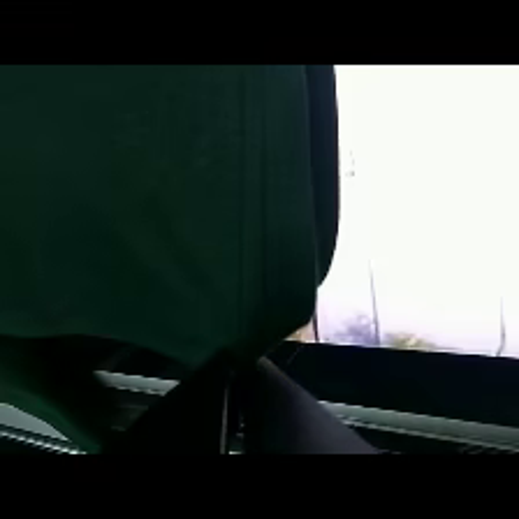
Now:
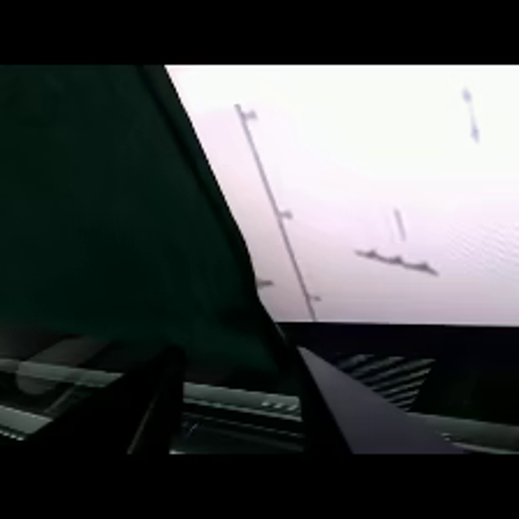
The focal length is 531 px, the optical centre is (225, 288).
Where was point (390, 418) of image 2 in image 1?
on the gripper
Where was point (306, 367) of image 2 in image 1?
on the gripper
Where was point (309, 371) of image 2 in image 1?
on the gripper
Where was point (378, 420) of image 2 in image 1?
on the gripper
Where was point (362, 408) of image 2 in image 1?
on the gripper
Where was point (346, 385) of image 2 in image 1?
on the gripper
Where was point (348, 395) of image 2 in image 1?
on the gripper
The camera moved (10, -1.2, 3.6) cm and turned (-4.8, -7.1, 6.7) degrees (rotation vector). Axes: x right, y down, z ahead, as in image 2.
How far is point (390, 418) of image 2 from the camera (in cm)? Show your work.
In image 1: it moves with the camera, so can't triangulate
Estimated depth ≈ 11.2 cm
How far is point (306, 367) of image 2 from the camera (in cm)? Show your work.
In image 1: it moves with the camera, so can't triangulate
Estimated depth ≈ 14.5 cm
